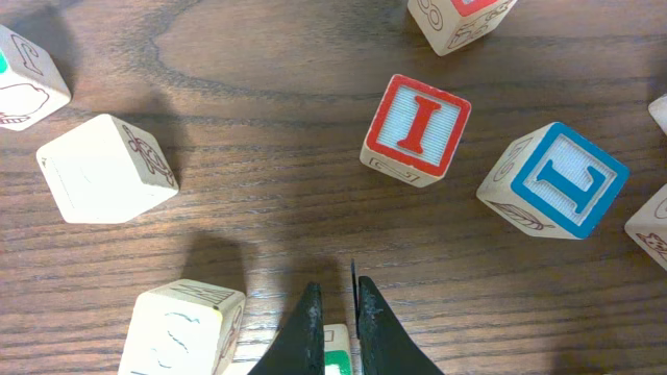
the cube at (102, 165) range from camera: 0.119 metres
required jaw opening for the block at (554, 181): 0.040 metres
